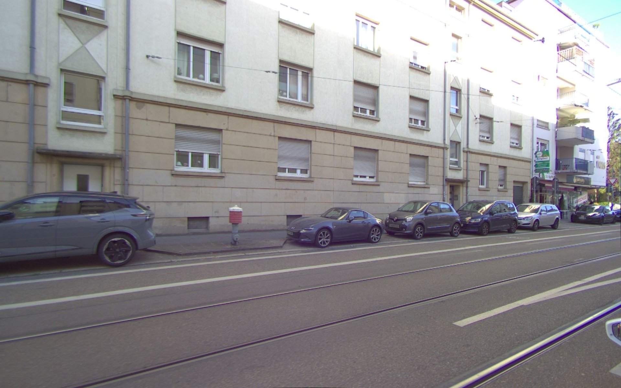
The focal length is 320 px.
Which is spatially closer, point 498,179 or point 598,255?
point 598,255

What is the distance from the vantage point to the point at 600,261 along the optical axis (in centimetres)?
775

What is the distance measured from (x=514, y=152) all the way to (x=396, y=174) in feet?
44.0

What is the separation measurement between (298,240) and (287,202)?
3178 millimetres

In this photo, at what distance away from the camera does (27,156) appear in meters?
9.20

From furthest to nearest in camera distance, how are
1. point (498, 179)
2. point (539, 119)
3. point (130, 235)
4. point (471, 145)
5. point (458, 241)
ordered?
point (539, 119)
point (498, 179)
point (471, 145)
point (458, 241)
point (130, 235)

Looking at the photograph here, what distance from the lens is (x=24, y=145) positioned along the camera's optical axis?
9228mm

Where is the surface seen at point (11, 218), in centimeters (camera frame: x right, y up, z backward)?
(-594, -43, -628)

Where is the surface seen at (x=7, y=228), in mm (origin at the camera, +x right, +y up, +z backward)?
(-5967, -607, -6222)

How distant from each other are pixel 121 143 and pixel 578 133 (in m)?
34.7

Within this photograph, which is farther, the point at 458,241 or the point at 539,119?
the point at 539,119

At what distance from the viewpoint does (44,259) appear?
728 centimetres

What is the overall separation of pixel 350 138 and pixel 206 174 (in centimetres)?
728

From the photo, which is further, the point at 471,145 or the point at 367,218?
the point at 471,145

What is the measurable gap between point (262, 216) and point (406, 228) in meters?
5.90

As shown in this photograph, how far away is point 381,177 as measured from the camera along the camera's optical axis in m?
17.1

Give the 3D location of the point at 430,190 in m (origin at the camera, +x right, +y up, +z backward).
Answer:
(7.16, 0.33, -19.33)

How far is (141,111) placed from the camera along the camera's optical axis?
1084cm

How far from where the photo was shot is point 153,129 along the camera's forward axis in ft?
36.3

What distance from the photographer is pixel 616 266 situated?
7.06 m

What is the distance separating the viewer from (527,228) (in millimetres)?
17637

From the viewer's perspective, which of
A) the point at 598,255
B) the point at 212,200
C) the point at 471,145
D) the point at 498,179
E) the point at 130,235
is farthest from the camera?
the point at 498,179

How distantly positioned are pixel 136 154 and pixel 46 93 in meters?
2.84
